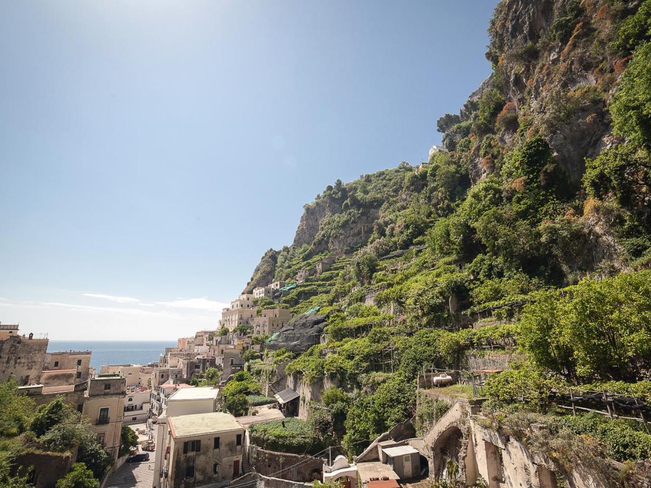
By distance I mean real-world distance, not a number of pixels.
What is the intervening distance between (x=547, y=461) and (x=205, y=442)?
22.1m

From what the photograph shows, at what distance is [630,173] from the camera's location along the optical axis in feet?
63.9

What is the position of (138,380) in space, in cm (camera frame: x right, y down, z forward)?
(-4072, 2992, 7034)

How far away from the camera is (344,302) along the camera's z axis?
49.8m

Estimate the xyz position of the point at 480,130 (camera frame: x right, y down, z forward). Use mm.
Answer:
(23092, -16879, 46601)

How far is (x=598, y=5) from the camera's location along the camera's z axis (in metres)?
27.5

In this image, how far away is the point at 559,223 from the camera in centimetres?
2405

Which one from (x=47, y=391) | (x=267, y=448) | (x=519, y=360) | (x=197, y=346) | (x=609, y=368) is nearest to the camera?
(x=609, y=368)

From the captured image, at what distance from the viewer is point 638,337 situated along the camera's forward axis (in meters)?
10.5

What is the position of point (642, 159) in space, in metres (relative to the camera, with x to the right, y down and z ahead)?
(19.40, -5.15, 19.03)

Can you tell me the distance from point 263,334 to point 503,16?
209 feet

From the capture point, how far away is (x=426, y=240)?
153 ft

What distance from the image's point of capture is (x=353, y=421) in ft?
76.1

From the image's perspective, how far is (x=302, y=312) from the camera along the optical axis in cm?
6480

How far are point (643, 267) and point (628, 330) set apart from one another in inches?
381

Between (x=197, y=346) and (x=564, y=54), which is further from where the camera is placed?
(x=197, y=346)

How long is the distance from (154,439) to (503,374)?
4741cm

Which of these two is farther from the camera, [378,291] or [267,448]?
[378,291]

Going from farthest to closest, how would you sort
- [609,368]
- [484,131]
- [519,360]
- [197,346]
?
[197,346]
[484,131]
[519,360]
[609,368]

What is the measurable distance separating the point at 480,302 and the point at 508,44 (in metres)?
34.3

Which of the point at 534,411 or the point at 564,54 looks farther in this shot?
the point at 564,54

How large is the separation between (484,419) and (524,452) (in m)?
2.03

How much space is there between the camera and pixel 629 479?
794cm
